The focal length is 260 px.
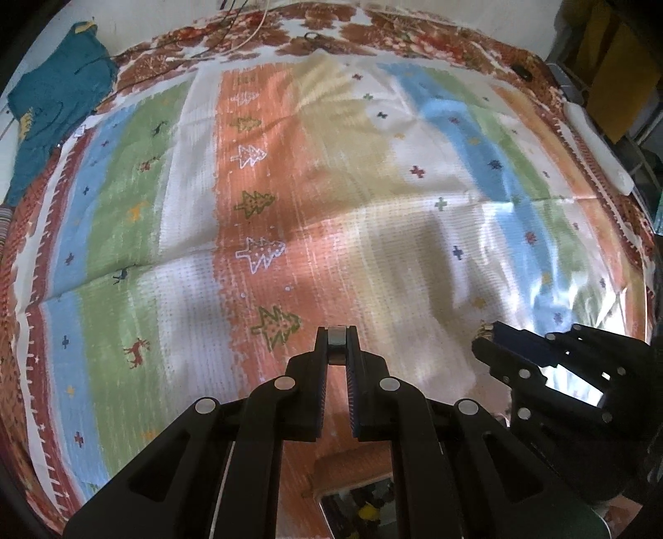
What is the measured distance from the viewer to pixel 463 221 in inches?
9.96

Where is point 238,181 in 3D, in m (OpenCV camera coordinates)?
(-0.106, -0.100, 0.249)

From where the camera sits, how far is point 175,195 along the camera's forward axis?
0.23m

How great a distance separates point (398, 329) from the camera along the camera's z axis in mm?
215

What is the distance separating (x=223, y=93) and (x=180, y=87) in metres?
0.13

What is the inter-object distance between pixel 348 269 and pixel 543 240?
28.8 cm

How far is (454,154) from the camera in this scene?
299 millimetres

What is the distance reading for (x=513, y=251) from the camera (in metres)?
0.26

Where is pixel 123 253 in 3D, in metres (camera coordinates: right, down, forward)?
(-0.227, -0.021, 0.201)

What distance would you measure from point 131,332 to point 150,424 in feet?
0.28

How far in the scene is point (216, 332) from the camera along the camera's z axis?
19.1 cm

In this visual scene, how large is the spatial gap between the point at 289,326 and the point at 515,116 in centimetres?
66.1

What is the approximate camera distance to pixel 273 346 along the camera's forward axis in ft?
0.64

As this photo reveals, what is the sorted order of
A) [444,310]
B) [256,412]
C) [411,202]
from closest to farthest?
1. [256,412]
2. [444,310]
3. [411,202]

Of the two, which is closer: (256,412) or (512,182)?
(256,412)

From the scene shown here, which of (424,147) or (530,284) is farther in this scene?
(424,147)

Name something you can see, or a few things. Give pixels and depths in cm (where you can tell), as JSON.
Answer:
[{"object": "teal garment", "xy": [54, 103]}, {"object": "striped bedspread", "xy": [373, 207], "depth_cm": 23.7}]

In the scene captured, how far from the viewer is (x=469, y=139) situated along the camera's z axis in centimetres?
32.2
